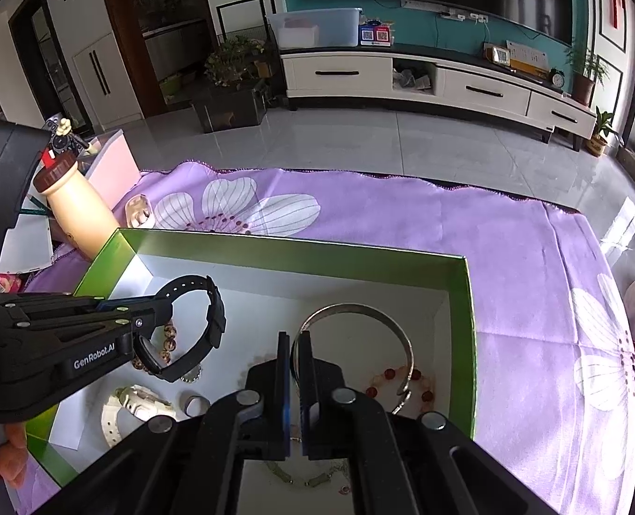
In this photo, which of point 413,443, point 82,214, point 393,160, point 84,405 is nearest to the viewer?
point 413,443

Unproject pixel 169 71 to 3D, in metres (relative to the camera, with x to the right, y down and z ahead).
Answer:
(-1.524, -2.017, 2.298)

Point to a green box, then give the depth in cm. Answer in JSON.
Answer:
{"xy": [468, 317], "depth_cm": 13.9}

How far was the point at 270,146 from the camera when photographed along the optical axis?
133.4cm

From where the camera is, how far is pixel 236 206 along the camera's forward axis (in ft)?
1.083

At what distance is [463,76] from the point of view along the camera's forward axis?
1184mm

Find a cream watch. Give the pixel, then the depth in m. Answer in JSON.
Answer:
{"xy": [131, 408], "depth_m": 0.140}

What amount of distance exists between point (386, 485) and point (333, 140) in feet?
4.643

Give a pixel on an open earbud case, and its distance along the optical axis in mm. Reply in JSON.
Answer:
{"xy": [139, 210], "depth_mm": 321}

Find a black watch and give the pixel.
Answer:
[205,322]

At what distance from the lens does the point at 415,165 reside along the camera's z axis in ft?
3.749

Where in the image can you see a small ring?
[196, 405]

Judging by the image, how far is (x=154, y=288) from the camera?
25.2 centimetres

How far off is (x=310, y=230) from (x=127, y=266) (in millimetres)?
185

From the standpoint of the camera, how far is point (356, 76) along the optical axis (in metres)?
1.345

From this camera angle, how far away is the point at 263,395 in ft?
0.264

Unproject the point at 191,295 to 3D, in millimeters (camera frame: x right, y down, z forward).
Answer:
(-116, 35, 246)

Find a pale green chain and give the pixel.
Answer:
(318,479)

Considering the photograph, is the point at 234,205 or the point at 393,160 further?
the point at 393,160

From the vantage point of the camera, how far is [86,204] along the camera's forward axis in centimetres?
25.2

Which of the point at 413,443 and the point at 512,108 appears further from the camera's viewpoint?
the point at 512,108

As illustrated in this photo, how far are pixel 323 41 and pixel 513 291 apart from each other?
158.8cm

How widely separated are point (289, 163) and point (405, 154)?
52.4 centimetres
